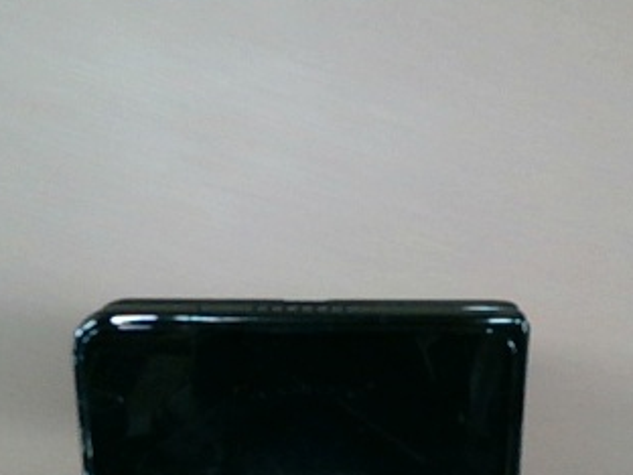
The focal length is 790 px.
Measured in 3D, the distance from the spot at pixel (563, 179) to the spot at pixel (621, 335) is 5 centimetres.
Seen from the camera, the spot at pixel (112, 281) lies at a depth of 23 centimetres.
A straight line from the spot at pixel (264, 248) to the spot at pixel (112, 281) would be 4 centimetres long.
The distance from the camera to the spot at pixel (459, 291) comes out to 23 centimetres.
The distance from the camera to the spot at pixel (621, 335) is 23 centimetres.
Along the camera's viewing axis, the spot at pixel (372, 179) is 23 centimetres out.
